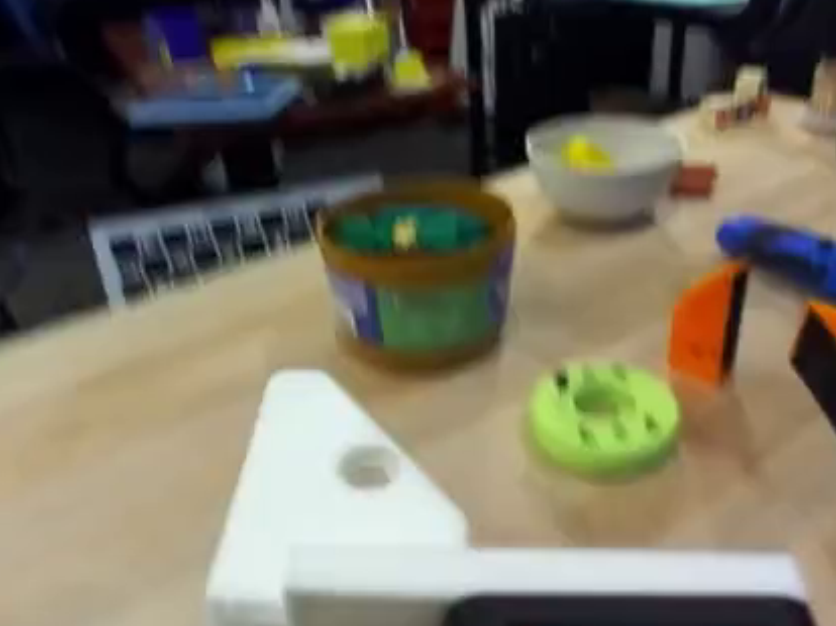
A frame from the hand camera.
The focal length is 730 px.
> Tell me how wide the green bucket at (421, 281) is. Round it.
5 inches
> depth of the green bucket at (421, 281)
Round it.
18 inches
